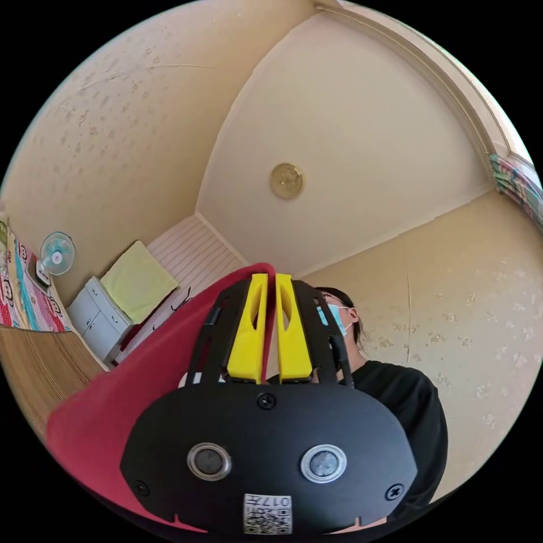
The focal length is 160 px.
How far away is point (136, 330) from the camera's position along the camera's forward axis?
6.638 feet

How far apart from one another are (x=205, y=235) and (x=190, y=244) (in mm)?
393

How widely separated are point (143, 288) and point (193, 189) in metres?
2.020

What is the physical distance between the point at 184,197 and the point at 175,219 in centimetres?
52.3

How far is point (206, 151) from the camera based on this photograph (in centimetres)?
198.6

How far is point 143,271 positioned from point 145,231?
0.720 m

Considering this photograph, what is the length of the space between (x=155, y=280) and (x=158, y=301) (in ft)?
1.210

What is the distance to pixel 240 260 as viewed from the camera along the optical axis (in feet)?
11.631

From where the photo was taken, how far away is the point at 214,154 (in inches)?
79.30

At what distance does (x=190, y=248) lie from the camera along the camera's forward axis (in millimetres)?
2979

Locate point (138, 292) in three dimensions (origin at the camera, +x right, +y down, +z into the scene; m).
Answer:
(-2.329, 0.260, 2.120)

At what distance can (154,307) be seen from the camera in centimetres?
224.0

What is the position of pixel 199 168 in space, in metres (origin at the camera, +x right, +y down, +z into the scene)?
(-1.306, -1.883, 2.194)

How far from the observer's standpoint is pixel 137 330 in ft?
6.699

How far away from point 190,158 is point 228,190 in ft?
2.794

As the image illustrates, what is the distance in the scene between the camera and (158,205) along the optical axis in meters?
2.079

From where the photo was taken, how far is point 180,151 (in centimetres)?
160.0

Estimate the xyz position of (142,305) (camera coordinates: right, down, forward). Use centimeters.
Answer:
(-223.1, 47.7, 212.2)
